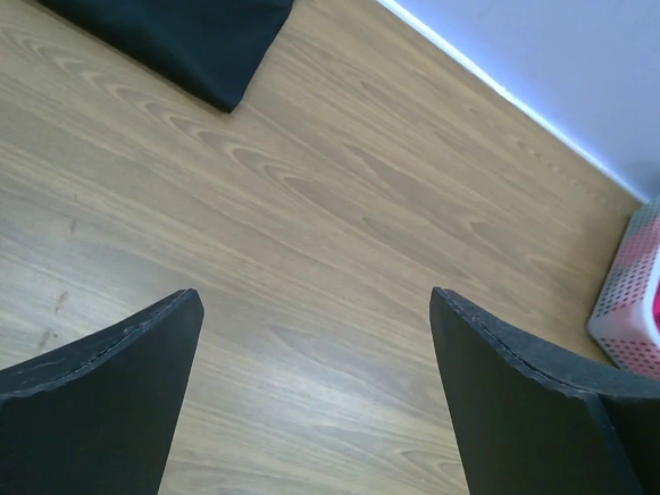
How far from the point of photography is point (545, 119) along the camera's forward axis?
2.229 feet

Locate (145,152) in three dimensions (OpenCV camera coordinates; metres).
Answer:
(-0.161, -0.083, 0.389)

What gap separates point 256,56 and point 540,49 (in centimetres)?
39.9

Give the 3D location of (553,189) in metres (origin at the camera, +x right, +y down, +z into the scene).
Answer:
(0.329, -0.086, 0.647)

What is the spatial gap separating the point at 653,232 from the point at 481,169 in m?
0.255

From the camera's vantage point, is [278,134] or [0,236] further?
[278,134]

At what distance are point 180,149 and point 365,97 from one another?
0.764 ft

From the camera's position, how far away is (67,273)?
1.105ft

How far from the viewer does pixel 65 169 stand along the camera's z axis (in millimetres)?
356

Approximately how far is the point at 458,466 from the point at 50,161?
467 millimetres

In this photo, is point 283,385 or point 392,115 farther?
point 392,115

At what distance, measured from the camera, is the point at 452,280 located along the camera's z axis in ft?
1.672

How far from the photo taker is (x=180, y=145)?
40.5cm

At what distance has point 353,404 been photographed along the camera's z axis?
414 mm

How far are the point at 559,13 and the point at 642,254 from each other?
0.332 meters

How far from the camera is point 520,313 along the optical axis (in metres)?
0.546

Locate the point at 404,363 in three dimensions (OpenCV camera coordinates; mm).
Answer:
(76, 118, 451)

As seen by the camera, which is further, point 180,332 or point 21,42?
point 21,42

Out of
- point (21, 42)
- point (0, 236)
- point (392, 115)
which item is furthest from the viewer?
point (392, 115)

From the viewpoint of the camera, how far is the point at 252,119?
0.447 m

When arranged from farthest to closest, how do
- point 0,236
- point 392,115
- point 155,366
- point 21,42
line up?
point 392,115
point 21,42
point 0,236
point 155,366

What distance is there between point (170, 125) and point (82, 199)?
0.104 m

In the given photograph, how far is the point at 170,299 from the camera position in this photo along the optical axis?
0.132 meters
